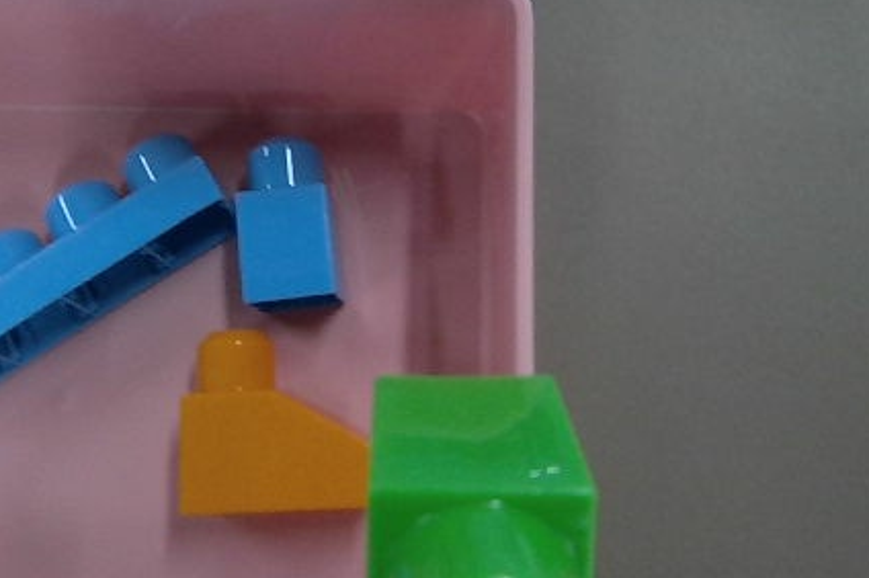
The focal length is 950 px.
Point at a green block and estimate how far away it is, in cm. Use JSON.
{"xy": [482, 486], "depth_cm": 13.6}
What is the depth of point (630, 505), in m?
0.32
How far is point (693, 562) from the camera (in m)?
0.32
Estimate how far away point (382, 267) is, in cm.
34.6
